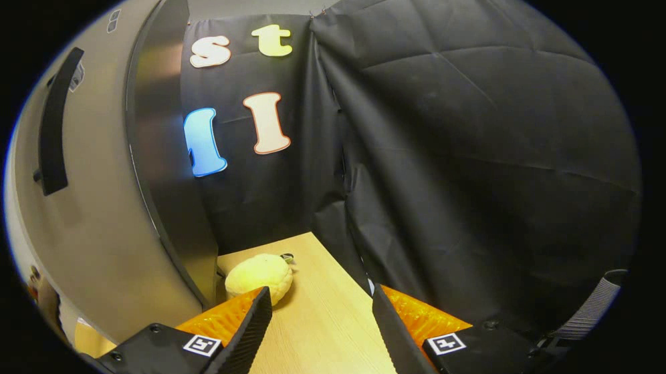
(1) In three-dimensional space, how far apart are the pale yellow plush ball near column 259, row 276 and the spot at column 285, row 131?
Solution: Roughly 70.6 centimeters
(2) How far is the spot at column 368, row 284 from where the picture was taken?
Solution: Roughly 94.6 centimeters
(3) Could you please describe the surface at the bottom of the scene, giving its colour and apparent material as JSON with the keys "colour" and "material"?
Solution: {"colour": "light tan", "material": "wood or wood-effect"}
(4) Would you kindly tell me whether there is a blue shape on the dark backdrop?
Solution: Yes, there is a blue shape on the dark backdrop.
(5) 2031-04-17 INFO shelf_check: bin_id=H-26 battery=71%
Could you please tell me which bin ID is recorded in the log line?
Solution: The bin ID recorded in the log line is H-26.
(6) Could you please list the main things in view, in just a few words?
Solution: Letter shapes, black sheeting, soft yellow object, gripper jaws
